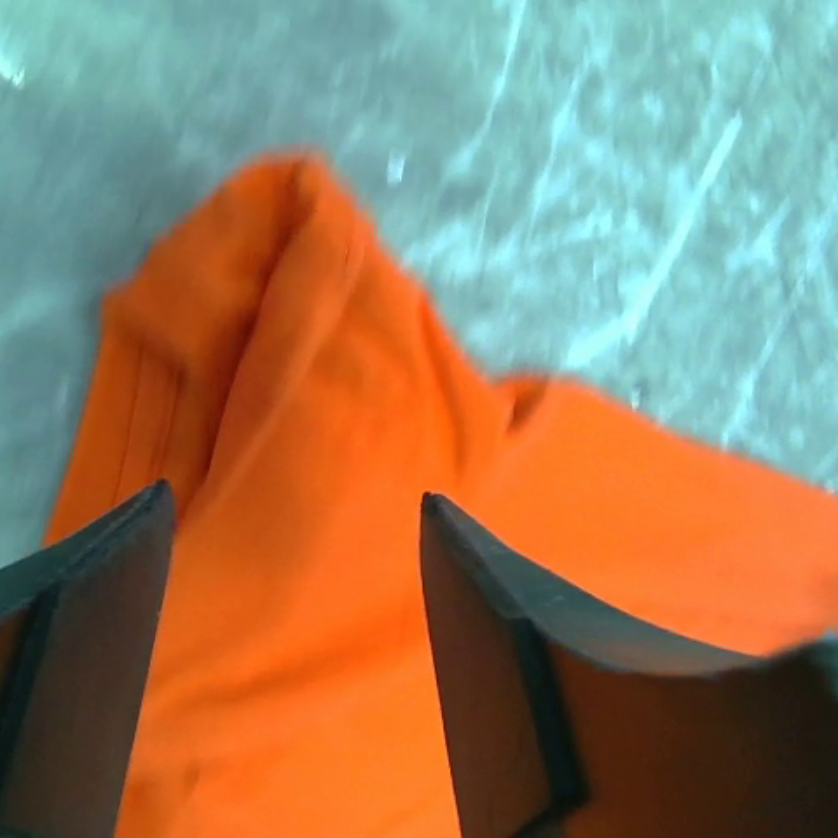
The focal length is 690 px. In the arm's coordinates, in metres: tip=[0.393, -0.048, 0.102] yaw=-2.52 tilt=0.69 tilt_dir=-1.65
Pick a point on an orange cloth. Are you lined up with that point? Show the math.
Orange cloth: pixel (283, 376)
Where the gripper would land, going straight down: (189, 400)
Error right in the image ≈ 0.028 m
Error up in the image ≈ 0.007 m
Image right, in the arm's axes = (cos(yaw), sin(yaw)) = (cos(-2.52), sin(-2.52)) = (-0.813, -0.582)
Image up, in the arm's axes = (-sin(yaw), cos(yaw)) = (0.582, -0.813)
Move = error right × image right + error up × image up = 0.028 × (-0.813, -0.582) + 0.007 × (0.582, -0.813) = (-0.019, -0.022) m
Target = tip + move = (0.393, -0.048) + (-0.019, -0.022) = (0.374, -0.070) m
Length of the move = √((-0.019)² + (-0.022)²) = 0.029 m
Lined up (within 0.02 m)? 0.029 ≥ 0.02, so no
